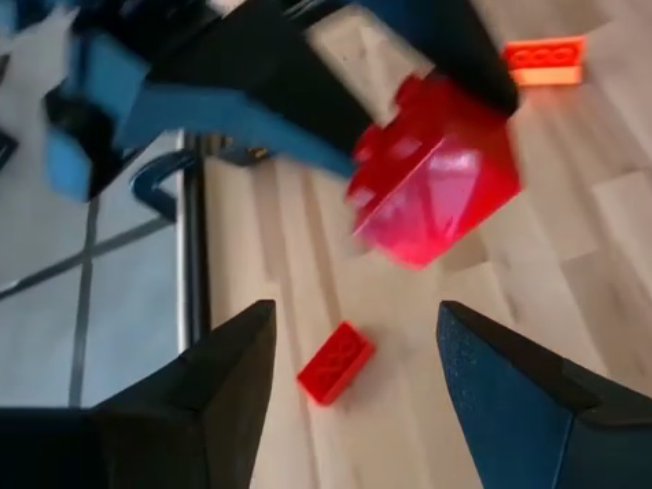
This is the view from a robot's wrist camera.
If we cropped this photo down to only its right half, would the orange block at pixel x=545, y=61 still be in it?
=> yes
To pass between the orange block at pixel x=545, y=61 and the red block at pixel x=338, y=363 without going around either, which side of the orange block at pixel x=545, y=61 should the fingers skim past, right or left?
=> left
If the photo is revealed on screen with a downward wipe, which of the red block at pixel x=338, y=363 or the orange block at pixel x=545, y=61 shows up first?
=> the orange block
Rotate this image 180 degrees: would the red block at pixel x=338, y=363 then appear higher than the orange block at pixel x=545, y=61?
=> yes
